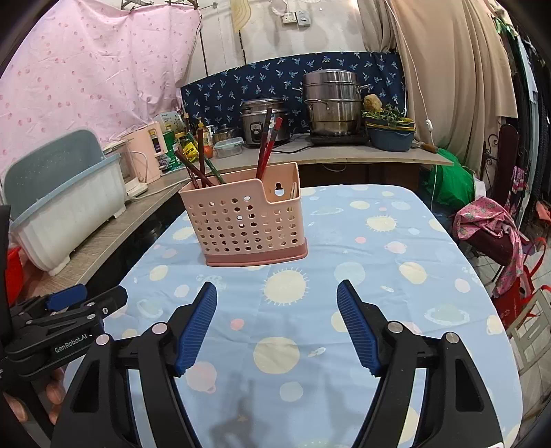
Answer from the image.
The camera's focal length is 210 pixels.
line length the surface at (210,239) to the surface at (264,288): 123 mm
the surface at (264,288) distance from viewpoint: 308 mm
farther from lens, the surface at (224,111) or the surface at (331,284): the surface at (224,111)
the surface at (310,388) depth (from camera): 174 mm
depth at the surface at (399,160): 692 mm
